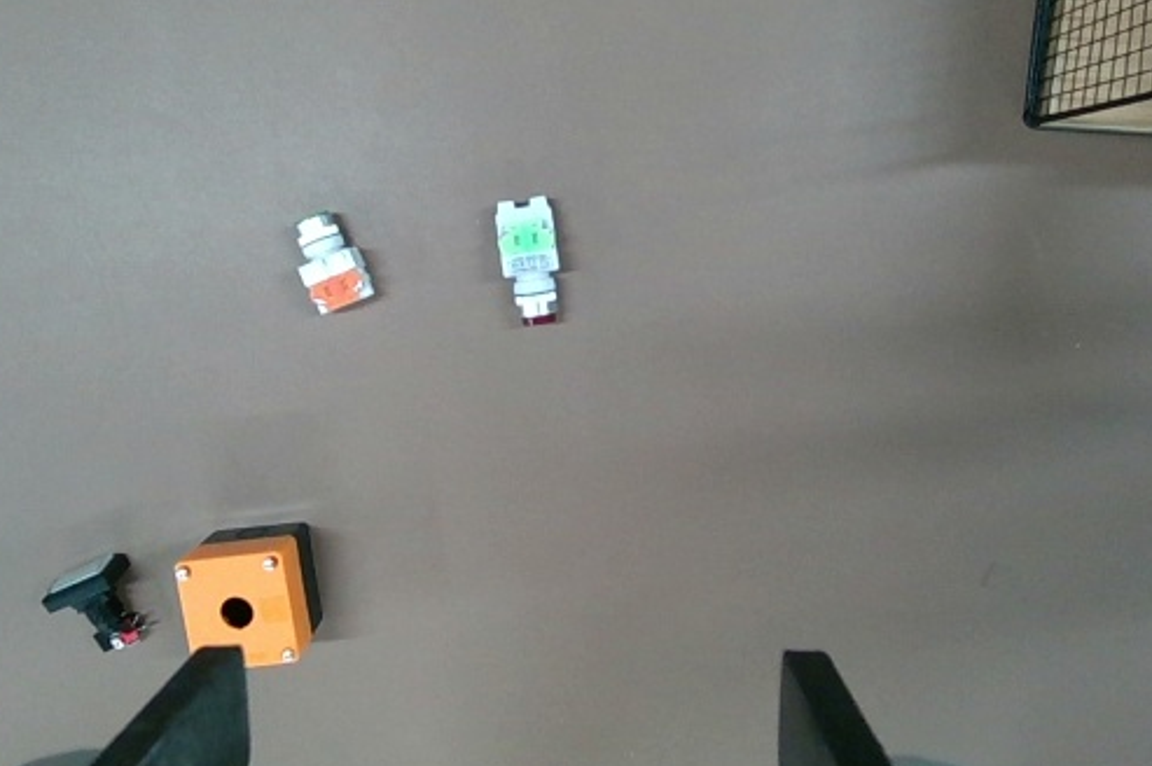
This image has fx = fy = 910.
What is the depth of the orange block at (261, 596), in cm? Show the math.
Actual span ~ 8.7 cm
Edges: (181, 604), (316, 591)
Span in the image = sqrt((316 - 181)**2 + (604 - 591)**2) = 136 px
Depth = focal length * actual span / span in the image = 910 * 8.7 / 136 = 58.2 cm
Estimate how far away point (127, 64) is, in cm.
60.1
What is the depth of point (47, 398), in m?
0.633
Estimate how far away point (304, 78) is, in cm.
60.4
